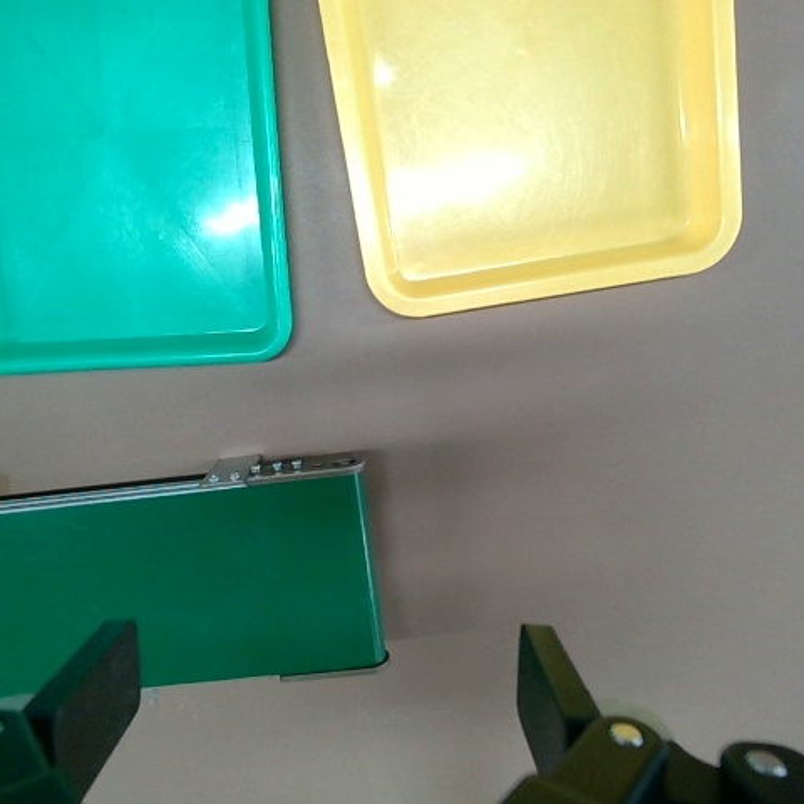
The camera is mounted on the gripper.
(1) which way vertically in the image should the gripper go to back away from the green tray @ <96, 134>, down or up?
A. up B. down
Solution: B. down
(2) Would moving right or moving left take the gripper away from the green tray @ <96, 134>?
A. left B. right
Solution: B. right
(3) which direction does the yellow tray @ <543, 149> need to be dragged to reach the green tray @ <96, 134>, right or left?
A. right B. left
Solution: B. left
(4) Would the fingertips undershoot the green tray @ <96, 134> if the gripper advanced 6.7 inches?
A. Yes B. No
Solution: A. Yes
